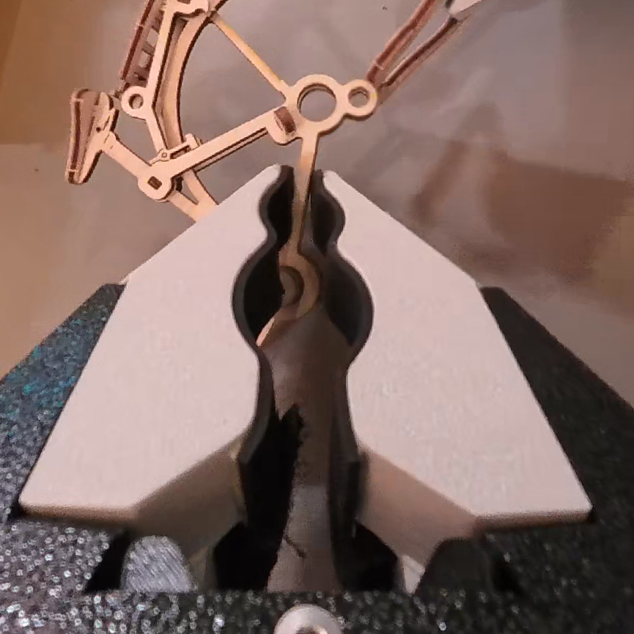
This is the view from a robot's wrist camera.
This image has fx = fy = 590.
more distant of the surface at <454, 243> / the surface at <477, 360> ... The surface at <454, 243>.
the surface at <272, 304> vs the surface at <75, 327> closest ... The surface at <75, 327>.
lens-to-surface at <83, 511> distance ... 67 mm.
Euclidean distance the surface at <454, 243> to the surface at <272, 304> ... 69 mm.
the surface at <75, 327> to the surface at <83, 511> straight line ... 31 mm.
